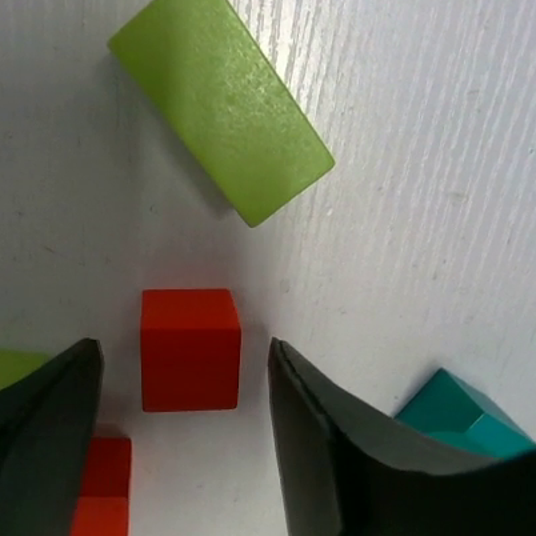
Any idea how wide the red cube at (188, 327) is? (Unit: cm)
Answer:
2.4 cm
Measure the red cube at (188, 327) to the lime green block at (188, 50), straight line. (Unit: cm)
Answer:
6.2 cm
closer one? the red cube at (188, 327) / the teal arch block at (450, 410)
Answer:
the red cube
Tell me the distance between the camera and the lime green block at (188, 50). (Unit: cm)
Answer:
10.3 cm
